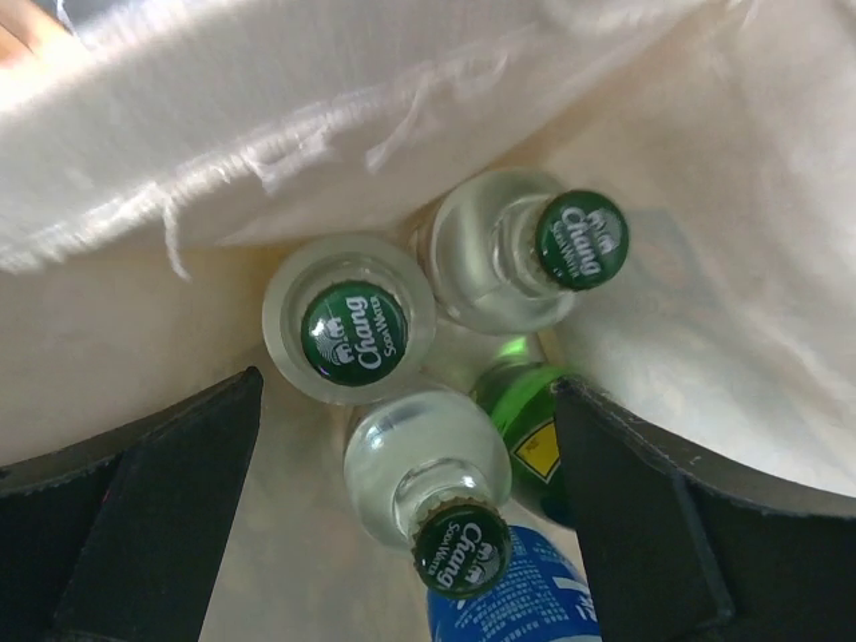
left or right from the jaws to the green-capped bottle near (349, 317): Left
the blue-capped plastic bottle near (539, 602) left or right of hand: Right
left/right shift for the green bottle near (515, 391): 5 cm right
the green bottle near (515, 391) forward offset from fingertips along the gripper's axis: 5 cm
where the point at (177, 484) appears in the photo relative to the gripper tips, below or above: Below
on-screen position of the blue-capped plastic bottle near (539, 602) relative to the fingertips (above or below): Below
